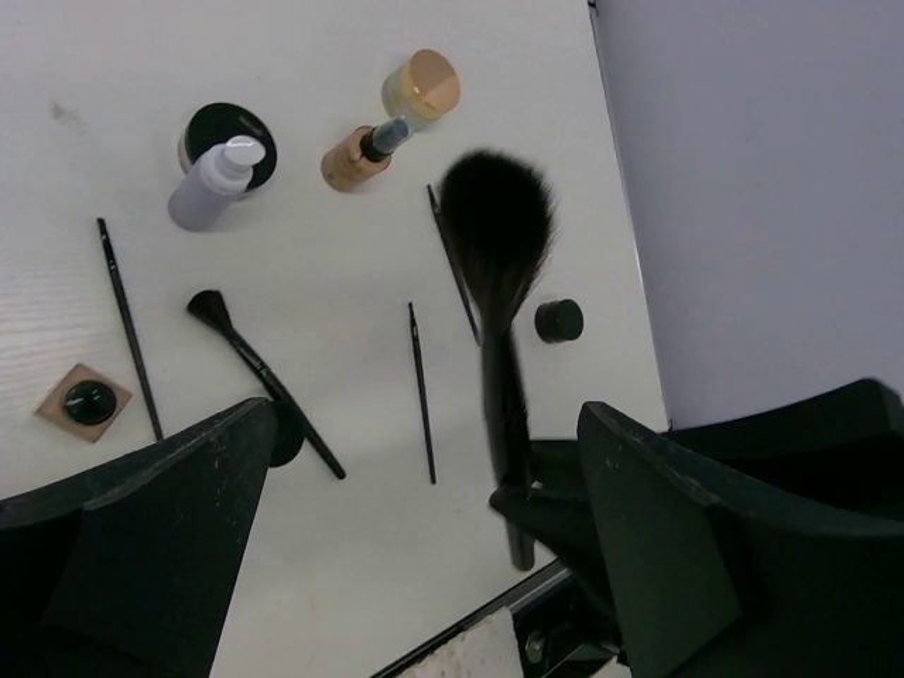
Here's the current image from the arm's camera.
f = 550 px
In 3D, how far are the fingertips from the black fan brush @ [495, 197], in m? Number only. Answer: 0.060
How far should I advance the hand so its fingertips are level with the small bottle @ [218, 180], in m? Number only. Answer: 0.192
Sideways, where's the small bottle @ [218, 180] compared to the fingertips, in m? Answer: left 0.127
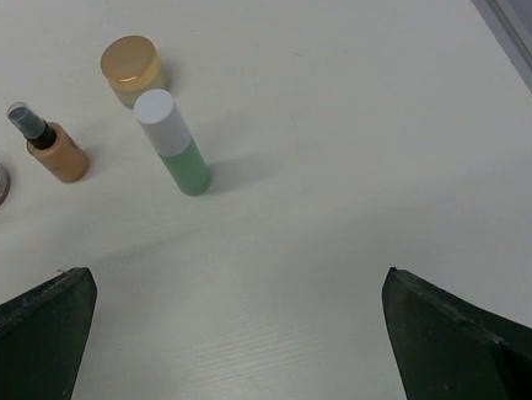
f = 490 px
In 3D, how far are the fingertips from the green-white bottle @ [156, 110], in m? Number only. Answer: 0.217
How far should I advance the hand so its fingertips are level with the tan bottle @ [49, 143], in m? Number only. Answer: 0.237
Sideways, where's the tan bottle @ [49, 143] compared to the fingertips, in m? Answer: left 0.163
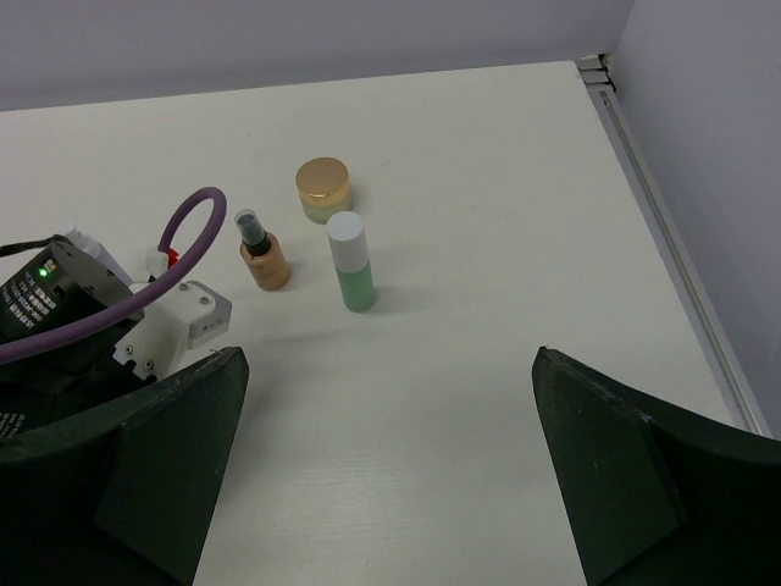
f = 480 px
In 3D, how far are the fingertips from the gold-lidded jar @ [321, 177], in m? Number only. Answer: 0.378
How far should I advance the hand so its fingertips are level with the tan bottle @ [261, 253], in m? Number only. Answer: 0.230
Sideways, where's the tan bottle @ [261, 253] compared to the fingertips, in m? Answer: left 0.115
